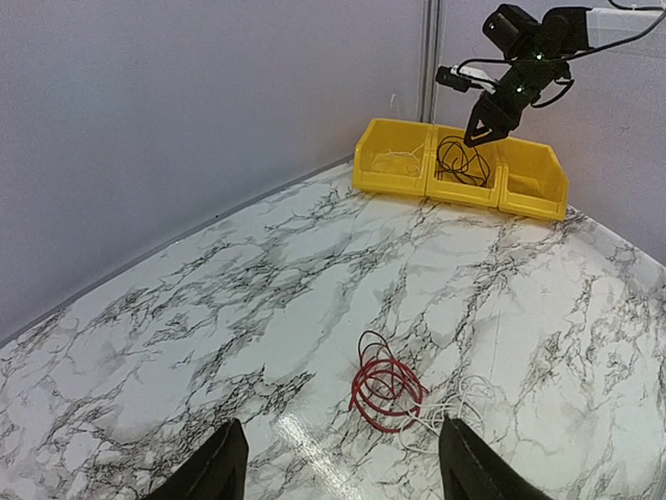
please estimate depth for the point at (297, 480)
27.7 centimetres
For the log: distance between the point at (389, 264) and the point at (463, 338)?
14.6 centimetres
Would you say the point at (388, 419) sits under 19 centimetres away from the camera? Yes or no?
no
In this image, which is closer: the point at (389, 264) or the point at (366, 472)?
the point at (366, 472)
Please identify which of the point at (581, 235) and the point at (317, 359) is nearest the camera.
the point at (317, 359)
Find the depth of the point at (463, 338).
38.3 centimetres
Quick check: how far is the point at (366, 472) from the point at (581, 235)?
50.5 centimetres
